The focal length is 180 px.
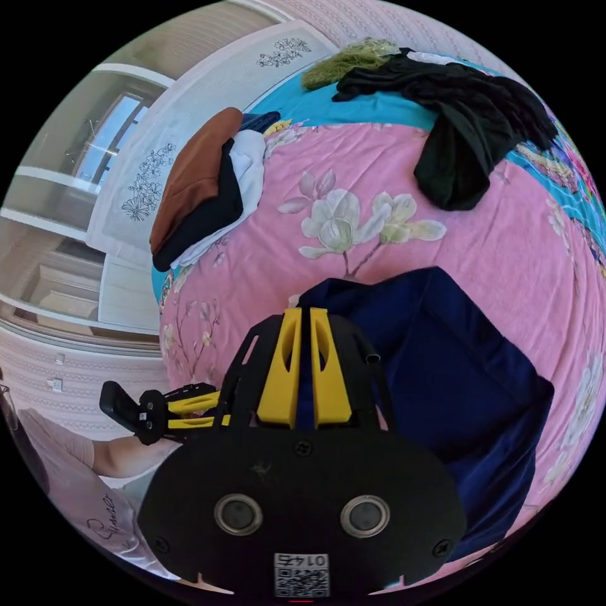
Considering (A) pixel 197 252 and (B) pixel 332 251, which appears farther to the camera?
(A) pixel 197 252

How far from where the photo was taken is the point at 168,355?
1.366 ft

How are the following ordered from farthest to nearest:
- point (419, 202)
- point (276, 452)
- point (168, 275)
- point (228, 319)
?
point (168, 275)
point (228, 319)
point (419, 202)
point (276, 452)

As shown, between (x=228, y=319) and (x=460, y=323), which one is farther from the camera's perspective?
(x=228, y=319)

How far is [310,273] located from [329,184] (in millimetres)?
126

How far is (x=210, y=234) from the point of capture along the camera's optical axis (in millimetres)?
293

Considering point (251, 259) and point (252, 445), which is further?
point (251, 259)

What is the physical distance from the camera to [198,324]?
0.323 meters

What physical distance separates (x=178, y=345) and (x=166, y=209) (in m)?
0.310

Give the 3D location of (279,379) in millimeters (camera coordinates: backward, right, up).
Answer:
(-72, -11, -29)

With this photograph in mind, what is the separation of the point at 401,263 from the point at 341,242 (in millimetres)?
69

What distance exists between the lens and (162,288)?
609 millimetres

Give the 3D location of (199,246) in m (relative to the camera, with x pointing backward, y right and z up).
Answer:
(-0.335, -0.229, 0.141)

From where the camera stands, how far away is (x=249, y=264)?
0.262 meters

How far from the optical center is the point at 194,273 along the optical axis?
1.254 feet

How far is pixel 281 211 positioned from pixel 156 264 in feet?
1.188

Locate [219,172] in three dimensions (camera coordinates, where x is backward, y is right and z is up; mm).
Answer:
(-226, -143, 235)

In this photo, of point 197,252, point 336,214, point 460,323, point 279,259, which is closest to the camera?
point 460,323

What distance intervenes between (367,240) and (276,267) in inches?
4.80

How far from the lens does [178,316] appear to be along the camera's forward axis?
39.2 centimetres

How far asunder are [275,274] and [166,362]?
0.491 m

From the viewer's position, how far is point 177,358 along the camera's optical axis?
1.229ft

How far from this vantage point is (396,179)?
15.2cm
